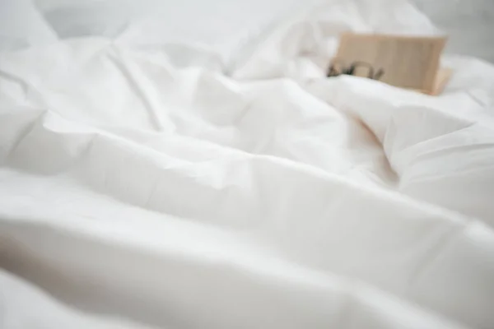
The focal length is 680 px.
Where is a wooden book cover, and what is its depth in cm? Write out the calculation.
Location: (393, 60)
Edge pixels: (337, 51), (449, 71)
Size in the image = √((449 − 337)² + (71 − 51)²) = 114 px
Real size ≈ 21.1 cm
Depth = focal length × real size / size in the image = 680 × 21.1 / 114 = 125.9 cm
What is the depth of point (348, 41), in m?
1.317
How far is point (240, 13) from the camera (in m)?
1.426
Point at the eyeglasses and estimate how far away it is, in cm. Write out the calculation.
Location: (352, 68)
Edge pixels: (329, 67), (384, 71)
Size in the image = √((384 − 329)² + (71 − 67)²) = 55 px
Real size ≈ 10.2 cm
Depth = focal length × real size / size in the image = 680 × 10.2 / 55 = 126.1 cm
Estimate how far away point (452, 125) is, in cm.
88.8
